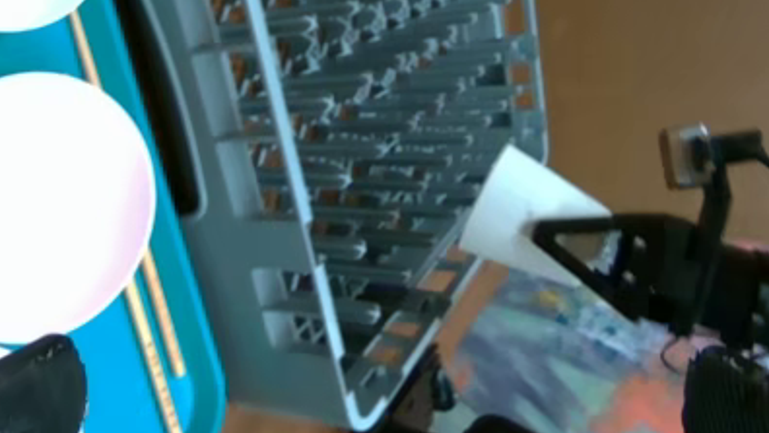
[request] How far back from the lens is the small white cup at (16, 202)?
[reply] 30.1 cm.
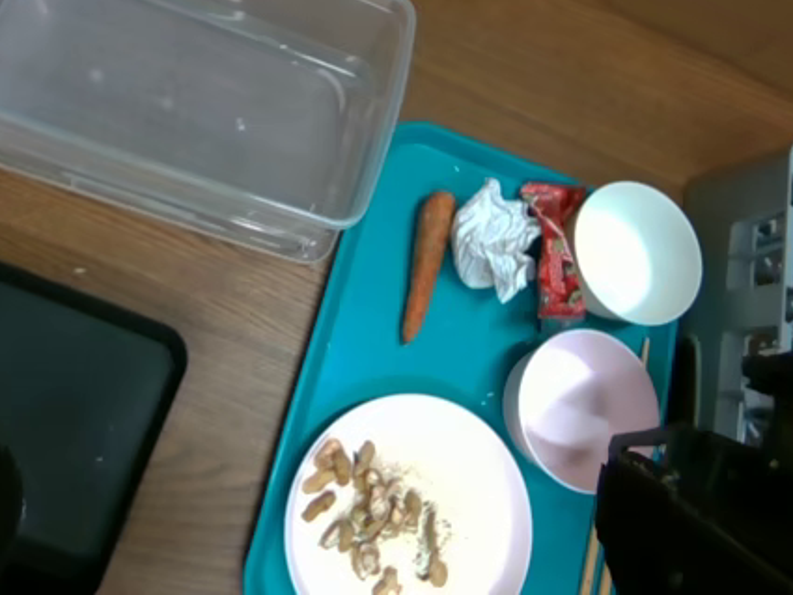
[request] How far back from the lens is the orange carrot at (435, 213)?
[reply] 48.3 cm.
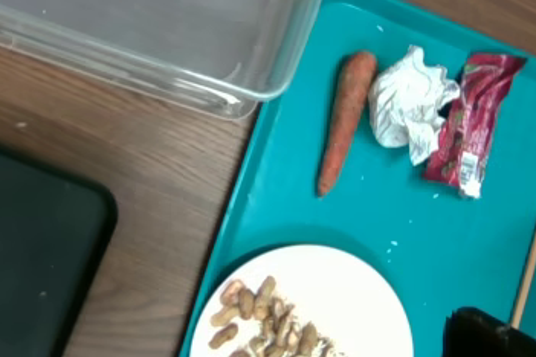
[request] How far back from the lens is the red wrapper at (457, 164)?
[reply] 42.0 cm.
